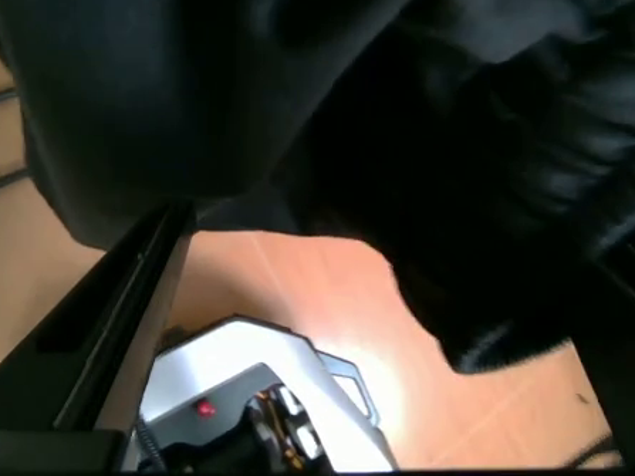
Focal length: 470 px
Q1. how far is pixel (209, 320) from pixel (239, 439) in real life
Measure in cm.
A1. Straight line: 29.9 centimeters.

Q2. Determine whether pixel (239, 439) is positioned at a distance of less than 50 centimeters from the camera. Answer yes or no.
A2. no

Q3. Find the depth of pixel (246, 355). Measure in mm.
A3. Looks like 890 millimeters.

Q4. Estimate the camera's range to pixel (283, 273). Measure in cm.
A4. About 119.2 centimeters from the camera.

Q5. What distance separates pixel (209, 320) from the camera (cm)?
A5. I'd say 111.5 centimeters.

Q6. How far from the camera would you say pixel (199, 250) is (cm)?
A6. Depth: 111.6 centimeters.

